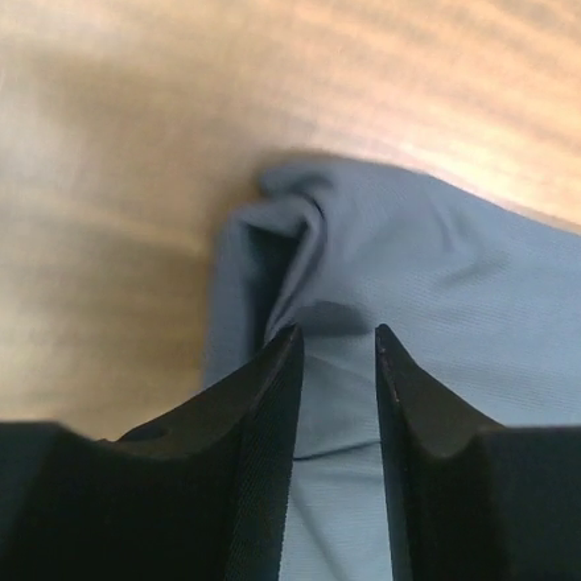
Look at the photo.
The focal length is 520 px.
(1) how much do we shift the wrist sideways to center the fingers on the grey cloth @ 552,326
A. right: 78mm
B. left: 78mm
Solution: A. right: 78mm
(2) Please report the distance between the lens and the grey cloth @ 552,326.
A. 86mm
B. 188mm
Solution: B. 188mm
